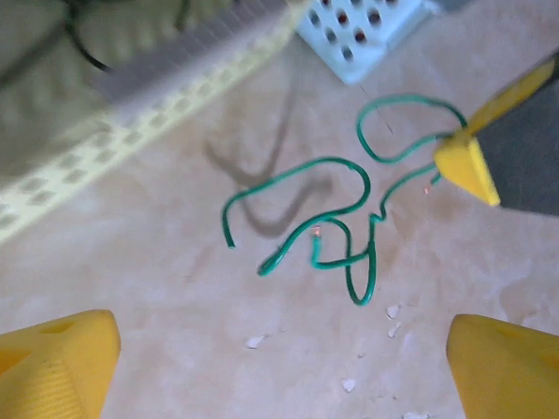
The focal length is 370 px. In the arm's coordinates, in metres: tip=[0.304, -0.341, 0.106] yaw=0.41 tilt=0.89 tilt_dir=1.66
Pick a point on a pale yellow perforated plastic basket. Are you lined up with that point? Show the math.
Pale yellow perforated plastic basket: pixel (54, 134)
Going straight down, the gripper lands at: (213, 337)
Offset right in the picture: about -0.063 m
Offset up in the picture: about 0.047 m
Picture right, in the arm's axes = (cos(yaw), sin(yaw)) = (cos(0.41), sin(0.41)) = (0.917, 0.399)
Picture up, in the arm's axes = (-sin(yaw), cos(yaw)) = (-0.399, 0.917)
Move = offset right * picture right + offset up * picture up = -0.063 * (0.917, 0.399) + 0.047 * (-0.399, 0.917) = (-0.077, 0.018) m
Target = tip + move = (0.304, -0.341) + (-0.077, 0.018) = (0.227, -0.323) m
Length of the move = sqrt((-0.077)^2 + 0.018^2) = 0.079 m
Lined up (within 0.02 m)? 0.079 >= 0.02, so no
